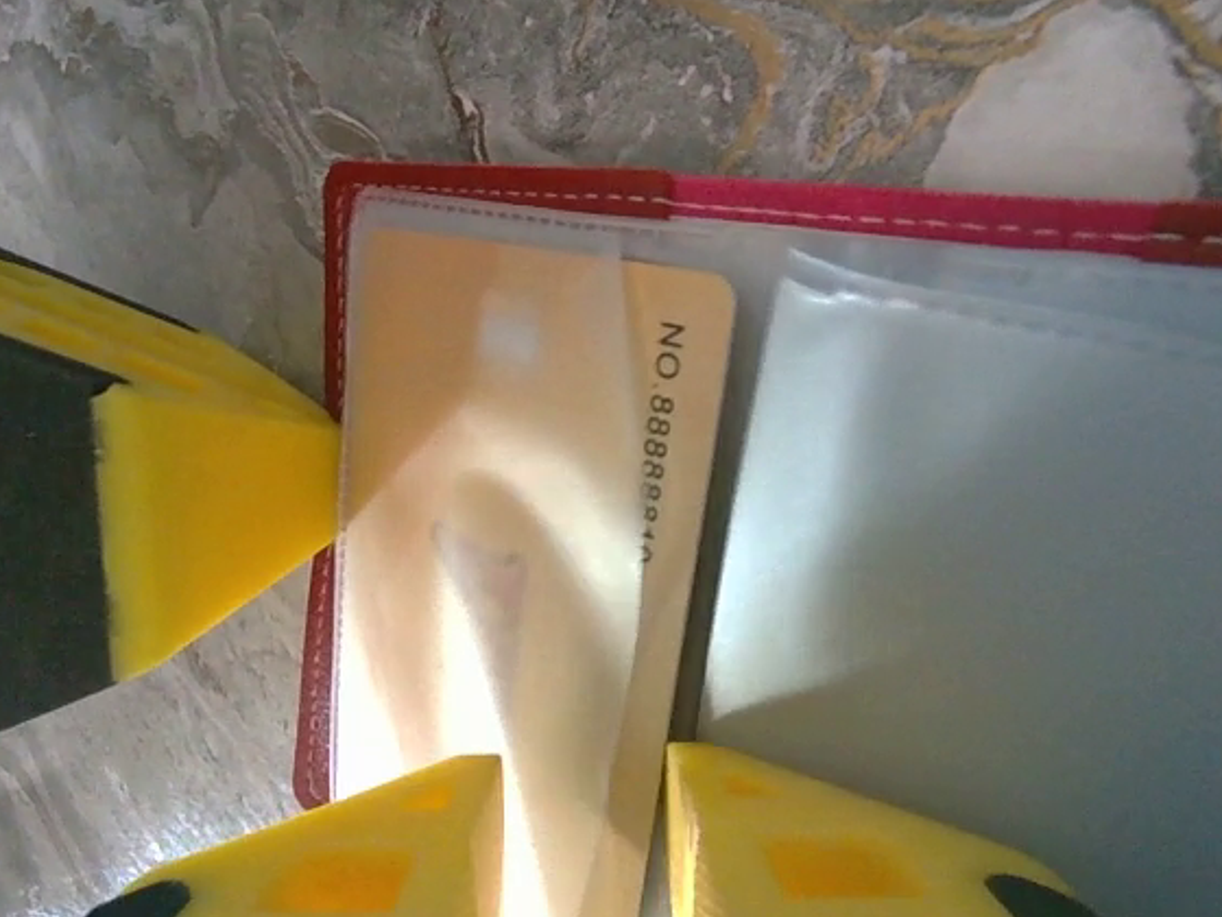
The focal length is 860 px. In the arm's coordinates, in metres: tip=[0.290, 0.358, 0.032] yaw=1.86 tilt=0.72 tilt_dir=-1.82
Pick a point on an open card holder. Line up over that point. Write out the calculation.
Open card holder: at (926, 201)
Going straight down, the gripper lands at: (615, 772)
Error right in the picture: about 0.032 m
Error up in the picture: about 0.061 m
Picture right, in the arm's axes = (cos(yaw), sin(yaw)) = (cos(1.86), sin(1.86)) = (-0.285, 0.958)
Picture up, in the arm's axes = (-sin(yaw), cos(yaw)) = (-0.958, -0.285)
Move = error right * picture right + error up * picture up = 0.032 * (-0.285, 0.958) + 0.061 * (-0.958, -0.285) = (-0.068, 0.013) m
New position = tip + move = (0.290, 0.358) + (-0.068, 0.013) = (0.222, 0.371) m
Distance to move = sqrt((-0.068)^2 + 0.013^2) = 0.069 m
Lined up before the move (within 0.02 m)? 0.069 >= 0.02, so no
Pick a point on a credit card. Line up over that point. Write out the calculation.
Credit card: at (511, 577)
Going straight down, the gripper lands at: (615, 772)
Error right in the picture: about -0.014 m
Error up in the picture: about 0.021 m
Picture right, in the arm's axes = (cos(yaw), sin(yaw)) = (cos(1.86), sin(1.86)) = (-0.285, 0.958)
Picture up, in the arm's axes = (-sin(yaw), cos(yaw)) = (-0.958, -0.285)
Move = error right * picture right + error up * picture up = -0.014 * (-0.285, 0.958) + 0.021 * (-0.958, -0.285) = (-0.016, -0.019) m
New position = tip + move = (0.290, 0.358) + (-0.016, -0.019) = (0.274, 0.339) m
Distance to move = sqrt((-0.016)^2 + (-0.019)^2) = 0.025 m
Lined up before the move (within 0.02 m)? 0.025 >= 0.02, so no
